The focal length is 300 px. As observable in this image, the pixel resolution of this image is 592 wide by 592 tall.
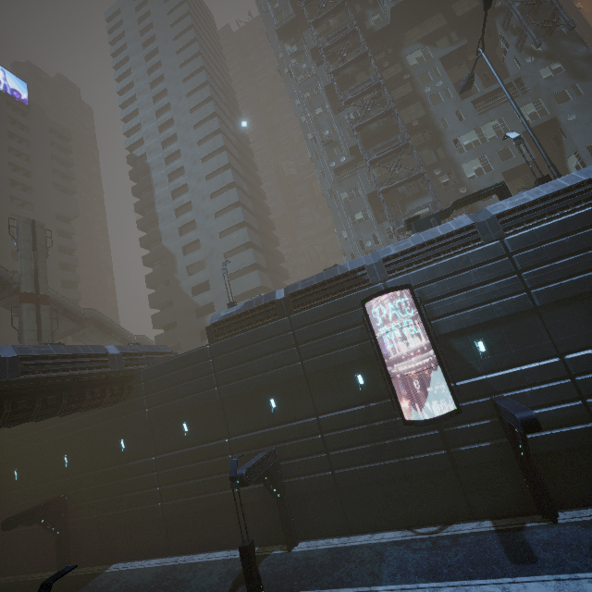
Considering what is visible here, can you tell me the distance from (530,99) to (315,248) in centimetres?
4381

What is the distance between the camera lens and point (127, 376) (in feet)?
69.4

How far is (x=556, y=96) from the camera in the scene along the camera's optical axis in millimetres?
27594

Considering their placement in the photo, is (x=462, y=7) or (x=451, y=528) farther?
(x=462, y=7)

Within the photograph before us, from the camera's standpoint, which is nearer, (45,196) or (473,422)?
(473,422)

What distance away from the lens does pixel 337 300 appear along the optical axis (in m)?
17.2

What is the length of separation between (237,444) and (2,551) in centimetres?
2418

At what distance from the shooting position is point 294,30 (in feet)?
129

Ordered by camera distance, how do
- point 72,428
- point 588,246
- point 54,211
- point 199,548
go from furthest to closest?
point 54,211 → point 72,428 → point 199,548 → point 588,246

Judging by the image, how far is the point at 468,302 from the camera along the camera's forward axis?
14.8m

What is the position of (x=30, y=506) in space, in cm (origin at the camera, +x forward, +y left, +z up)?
(2342, 2104, -1665)

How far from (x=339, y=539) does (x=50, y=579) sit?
13.1 metres

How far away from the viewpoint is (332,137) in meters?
35.0

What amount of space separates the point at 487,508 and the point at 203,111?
5176cm

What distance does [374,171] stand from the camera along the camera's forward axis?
102ft

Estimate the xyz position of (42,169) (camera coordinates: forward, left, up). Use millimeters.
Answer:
(48875, 41926, 20848)

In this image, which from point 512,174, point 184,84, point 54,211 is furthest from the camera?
point 54,211

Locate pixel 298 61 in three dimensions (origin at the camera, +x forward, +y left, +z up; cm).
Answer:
(3862, -30, 3060)

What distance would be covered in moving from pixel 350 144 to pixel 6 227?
4738cm

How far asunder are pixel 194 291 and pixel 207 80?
104 feet

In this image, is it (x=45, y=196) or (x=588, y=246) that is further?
(x=45, y=196)

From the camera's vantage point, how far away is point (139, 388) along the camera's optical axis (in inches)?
841

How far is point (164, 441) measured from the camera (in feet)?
66.2
